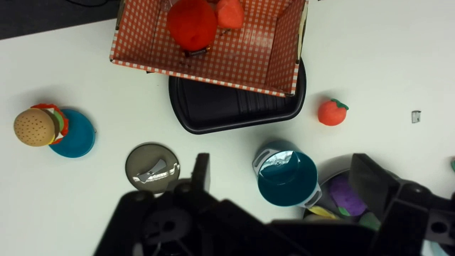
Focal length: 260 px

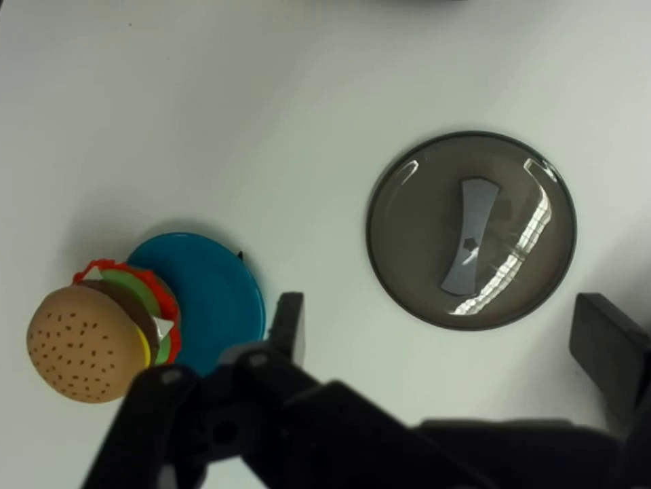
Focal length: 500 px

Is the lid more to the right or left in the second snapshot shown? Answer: right
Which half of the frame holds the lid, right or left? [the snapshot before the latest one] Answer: left
